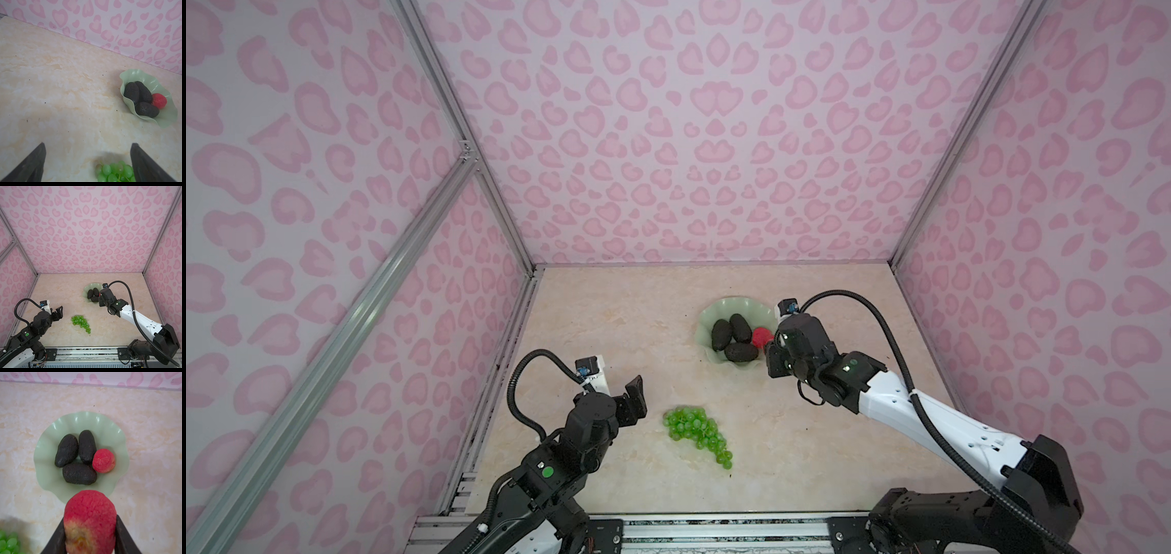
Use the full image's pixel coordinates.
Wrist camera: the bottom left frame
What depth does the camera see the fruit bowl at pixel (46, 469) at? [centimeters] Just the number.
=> 24.6
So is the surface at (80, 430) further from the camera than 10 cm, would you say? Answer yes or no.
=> yes
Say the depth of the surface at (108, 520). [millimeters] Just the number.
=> 70
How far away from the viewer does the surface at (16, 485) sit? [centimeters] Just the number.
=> 28.9
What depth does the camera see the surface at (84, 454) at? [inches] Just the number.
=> 9.9
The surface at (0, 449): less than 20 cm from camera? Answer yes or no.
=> no
